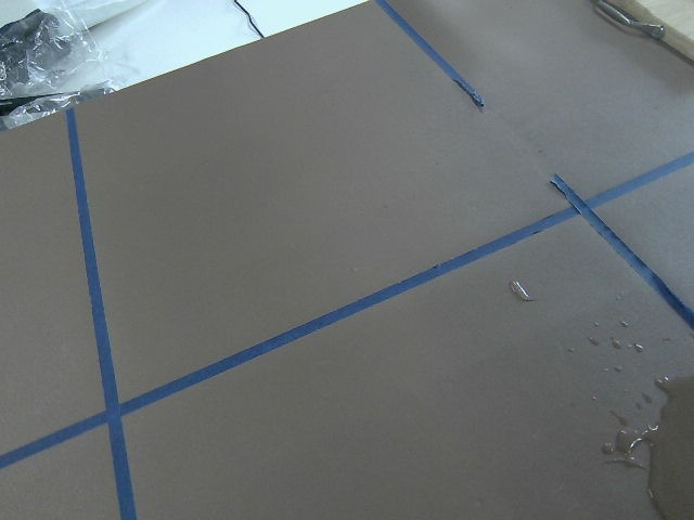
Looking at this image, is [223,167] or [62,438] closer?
[62,438]

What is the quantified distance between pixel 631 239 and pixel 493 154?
13.9 cm

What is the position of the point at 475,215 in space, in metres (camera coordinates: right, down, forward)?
(0.109, -0.041, 0.430)

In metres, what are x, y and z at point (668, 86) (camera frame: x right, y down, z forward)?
(0.313, -0.173, 0.489)

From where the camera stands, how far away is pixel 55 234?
476mm

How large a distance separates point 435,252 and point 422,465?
6.57 inches

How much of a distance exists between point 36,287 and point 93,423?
0.499 feet

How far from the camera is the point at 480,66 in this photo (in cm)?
54.0

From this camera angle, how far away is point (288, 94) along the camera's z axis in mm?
552

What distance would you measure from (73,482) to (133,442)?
46mm

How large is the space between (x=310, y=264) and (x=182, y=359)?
0.125 metres

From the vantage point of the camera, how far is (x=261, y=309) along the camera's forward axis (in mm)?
404

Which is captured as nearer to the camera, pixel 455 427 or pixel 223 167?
pixel 455 427

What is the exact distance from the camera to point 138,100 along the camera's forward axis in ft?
1.904

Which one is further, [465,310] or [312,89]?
[312,89]

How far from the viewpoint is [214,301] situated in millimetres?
413

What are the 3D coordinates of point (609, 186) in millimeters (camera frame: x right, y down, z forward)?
(224, -65, 430)

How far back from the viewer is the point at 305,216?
0.452 meters

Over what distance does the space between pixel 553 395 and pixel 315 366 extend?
0.166 metres

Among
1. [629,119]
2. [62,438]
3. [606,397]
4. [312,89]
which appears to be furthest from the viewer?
[312,89]

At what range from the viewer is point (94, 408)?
0.373 meters

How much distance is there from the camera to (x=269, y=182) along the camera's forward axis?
48.1cm

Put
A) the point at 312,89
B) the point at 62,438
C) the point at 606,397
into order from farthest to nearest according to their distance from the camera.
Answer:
1. the point at 312,89
2. the point at 62,438
3. the point at 606,397
